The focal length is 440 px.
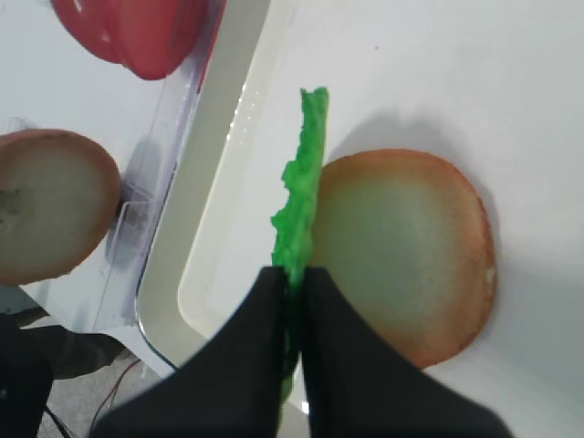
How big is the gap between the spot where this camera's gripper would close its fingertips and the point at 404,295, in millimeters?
83

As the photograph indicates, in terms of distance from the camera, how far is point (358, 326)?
3.41 inches

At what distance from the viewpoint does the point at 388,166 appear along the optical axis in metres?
0.194

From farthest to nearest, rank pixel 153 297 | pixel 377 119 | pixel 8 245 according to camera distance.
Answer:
pixel 153 297 → pixel 8 245 → pixel 377 119

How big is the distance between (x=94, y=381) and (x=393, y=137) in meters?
1.824

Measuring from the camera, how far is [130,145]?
306 mm

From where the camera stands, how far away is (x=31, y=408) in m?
0.363

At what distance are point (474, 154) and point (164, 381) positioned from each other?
0.168 metres

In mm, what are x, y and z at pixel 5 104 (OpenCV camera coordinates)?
(-243, -85, 377)

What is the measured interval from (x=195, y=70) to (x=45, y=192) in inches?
4.36

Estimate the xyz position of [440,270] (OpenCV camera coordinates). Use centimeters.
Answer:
(6.0, 2.7, 18.3)

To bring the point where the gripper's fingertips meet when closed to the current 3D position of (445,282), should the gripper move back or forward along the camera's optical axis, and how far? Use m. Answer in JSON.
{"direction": "forward", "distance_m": 0.060}

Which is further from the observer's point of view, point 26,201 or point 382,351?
point 26,201

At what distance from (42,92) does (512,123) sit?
13.28 inches

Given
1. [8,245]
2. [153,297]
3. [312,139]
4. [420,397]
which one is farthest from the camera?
[153,297]

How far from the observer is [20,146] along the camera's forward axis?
23.3 centimetres

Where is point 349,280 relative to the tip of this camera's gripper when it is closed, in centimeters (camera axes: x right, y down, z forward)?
(2.5, 0.9, 7.9)

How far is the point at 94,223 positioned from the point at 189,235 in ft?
0.214

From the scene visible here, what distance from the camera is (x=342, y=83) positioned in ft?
0.745

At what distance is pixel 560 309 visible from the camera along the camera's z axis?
178 mm

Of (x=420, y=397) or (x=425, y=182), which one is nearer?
(x=420, y=397)

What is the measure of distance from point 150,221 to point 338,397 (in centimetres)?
24.9

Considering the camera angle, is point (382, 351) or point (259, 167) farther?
point (259, 167)

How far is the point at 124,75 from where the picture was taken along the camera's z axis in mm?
308

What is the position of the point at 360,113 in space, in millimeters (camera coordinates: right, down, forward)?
(33, -46, 222)

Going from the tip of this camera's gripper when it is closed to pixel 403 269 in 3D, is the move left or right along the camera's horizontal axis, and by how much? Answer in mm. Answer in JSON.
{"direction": "right", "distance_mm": 47}

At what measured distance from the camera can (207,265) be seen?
0.889 feet
